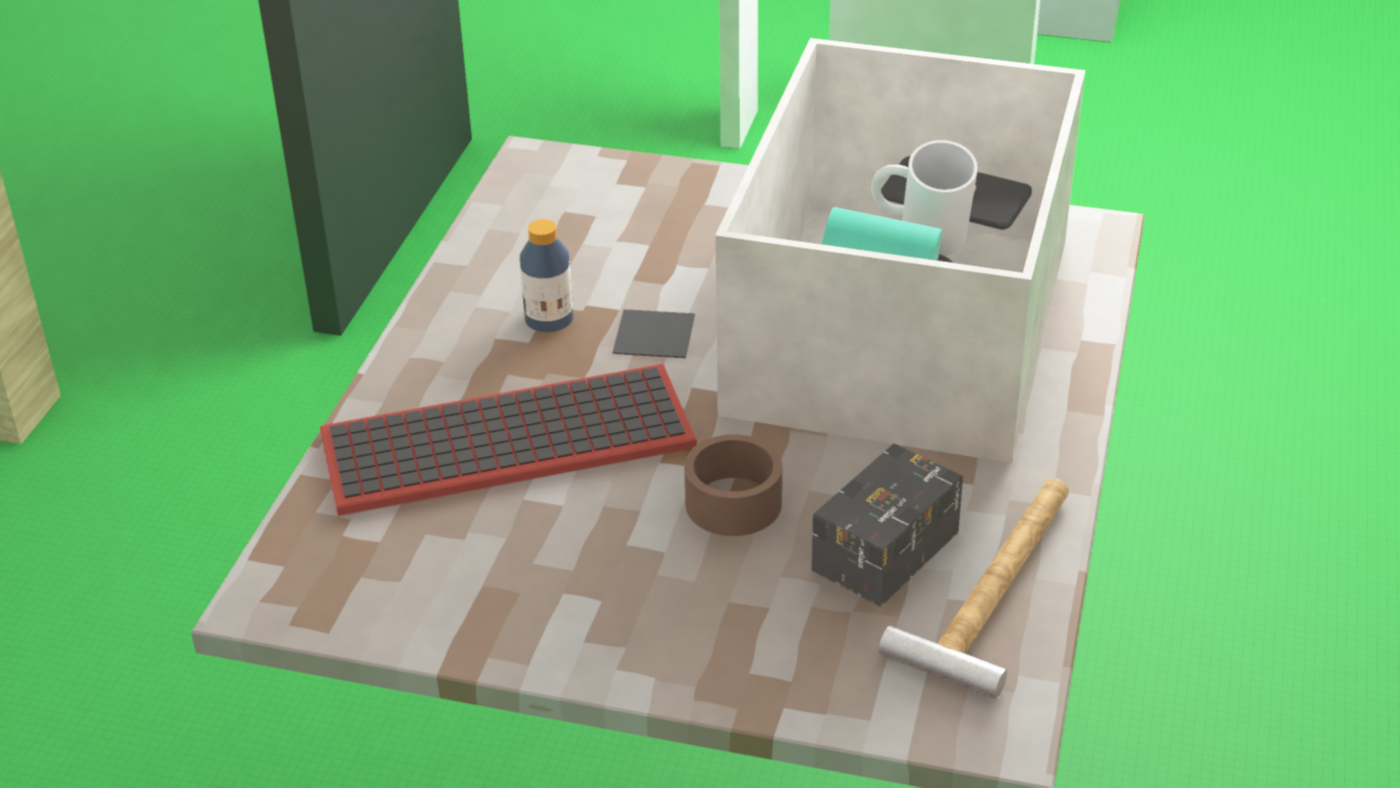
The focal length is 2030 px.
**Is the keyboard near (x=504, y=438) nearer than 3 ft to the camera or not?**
no

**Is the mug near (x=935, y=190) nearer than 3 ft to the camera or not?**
no

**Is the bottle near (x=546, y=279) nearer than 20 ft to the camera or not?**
yes

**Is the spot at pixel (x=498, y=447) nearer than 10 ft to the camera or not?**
yes

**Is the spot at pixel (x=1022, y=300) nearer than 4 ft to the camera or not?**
no

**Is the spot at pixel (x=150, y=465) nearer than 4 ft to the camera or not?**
no

